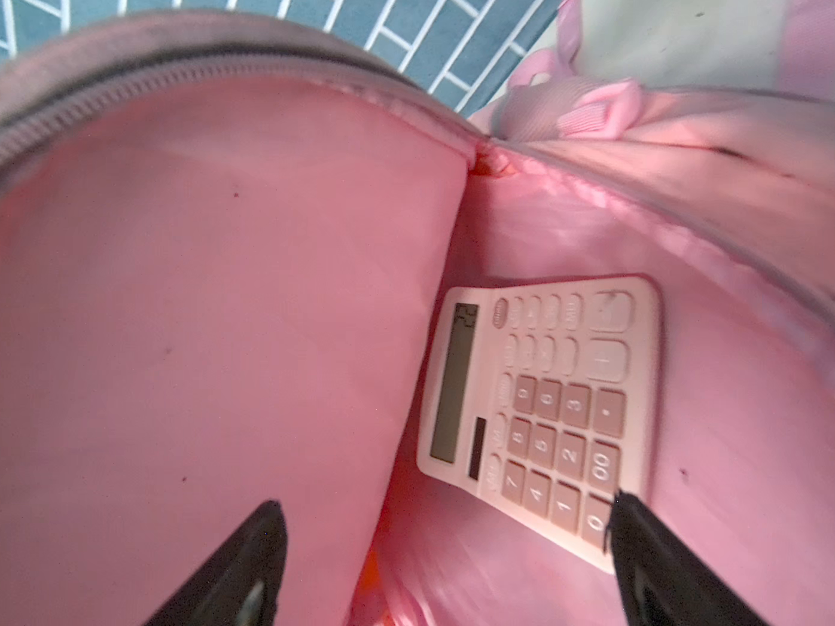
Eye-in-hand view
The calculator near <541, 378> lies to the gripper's right.
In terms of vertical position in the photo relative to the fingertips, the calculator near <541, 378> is further up.
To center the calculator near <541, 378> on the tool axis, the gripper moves 5 cm to the right and 4 cm down.
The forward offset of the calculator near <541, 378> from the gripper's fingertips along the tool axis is 10 cm.
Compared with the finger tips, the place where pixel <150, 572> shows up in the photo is lower.
